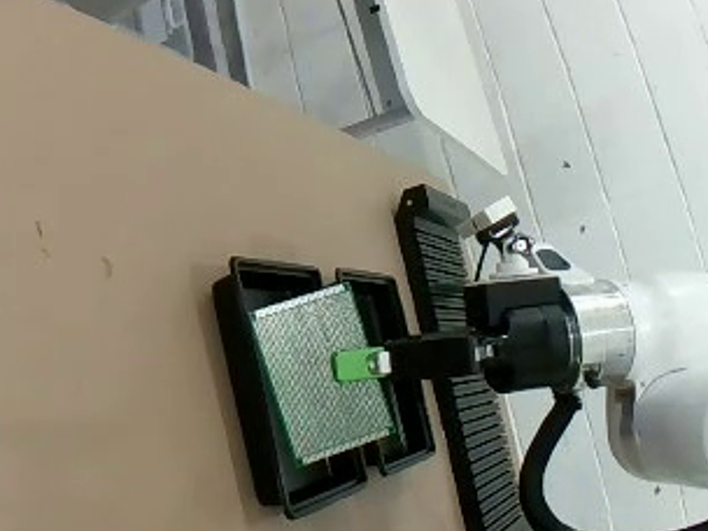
What is the distance between the camera and the trays located at (x=287, y=471)? Round it. Use a full sentence.
=> The trays located at (x=287, y=471) lies at roughly 23 inches from the camera.
Checking: how far is the point at (x=404, y=26) from the point at (x=387, y=408)? Round it. Use a full sentence.
=> The vector from the point at (x=404, y=26) to the point at (x=387, y=408) has a length of 35 inches.
Estimate how far from the lens the point at (x=513, y=138) is. Round it. Use a full sentence.
=> The camera is separated from the point at (x=513, y=138) by 86 inches.
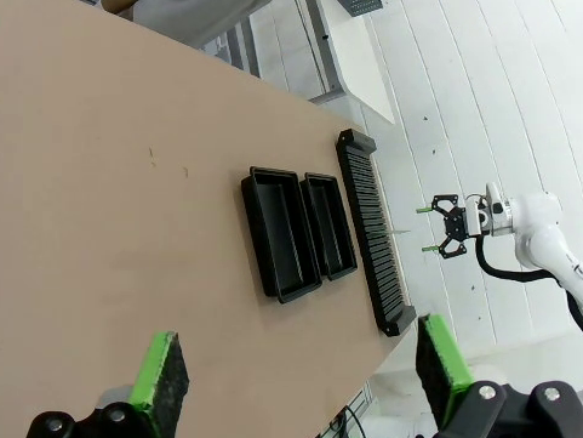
What is the distance between the camera and the trays located at (x=284, y=234)? Round it. Use a full sentence.
=> The trays located at (x=284, y=234) lies at roughly 26 inches from the camera.
Checking: how far is the trays located at (x=284, y=234) from the point at (x=559, y=69)? Round it. Use a full sentence.
=> The vector from the trays located at (x=284, y=234) to the point at (x=559, y=69) has a length of 70 inches.
Estimate how far from the lens the point at (x=411, y=12) is. Round it. Use a full sentence.
=> The camera is separated from the point at (x=411, y=12) by 81 inches.
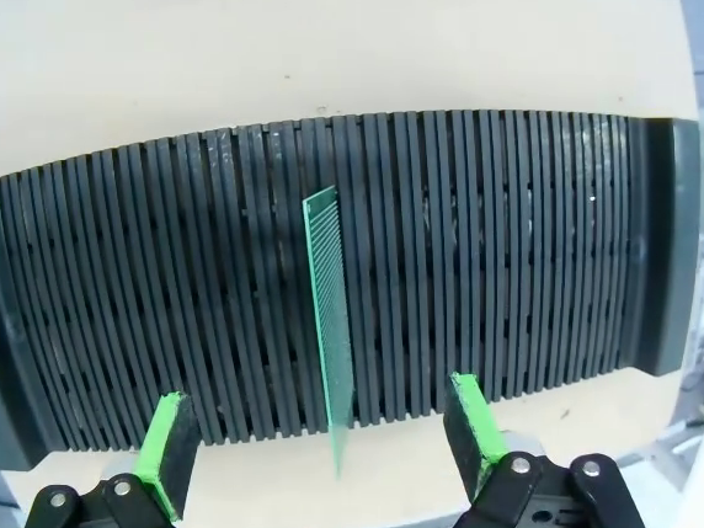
What is the distance between the camera and the point at (x=533, y=21)? Round it. Use a full sentence.
=> The point at (x=533, y=21) lies at roughly 10 inches from the camera.
Checking: how far is the point at (x=400, y=405) from the point at (x=474, y=36)? Round it. Use a full sentence.
=> The vector from the point at (x=400, y=405) to the point at (x=474, y=36) has a length of 9 inches.
Estimate how far from the lens the point at (x=400, y=405) is. Round it. Use a full sentence.
=> The camera is separated from the point at (x=400, y=405) by 10 inches.
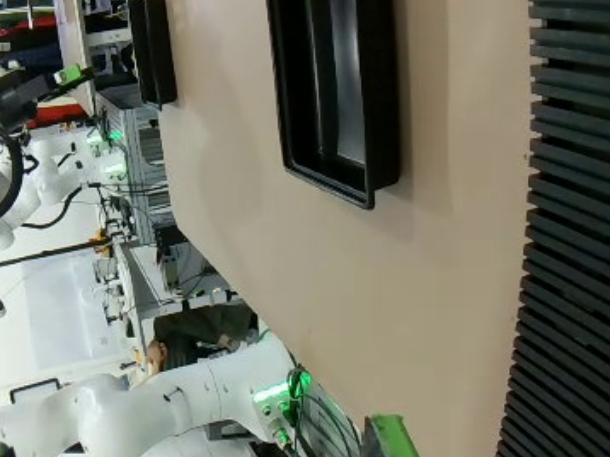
What is the distance between the camera and the point at (x=387, y=224)? Round it. Use a full sentence.
=> The point at (x=387, y=224) lies at roughly 17 inches from the camera.
Checking: how far is the point at (x=387, y=224) from the point at (x=79, y=33)? Round it. Use a full sentence.
=> The vector from the point at (x=387, y=224) to the point at (x=79, y=33) has a length of 88 inches.
Estimate how far from the lens the point at (x=362, y=278) is. Round it. Use a full sentence.
=> The camera is separated from the point at (x=362, y=278) by 19 inches.
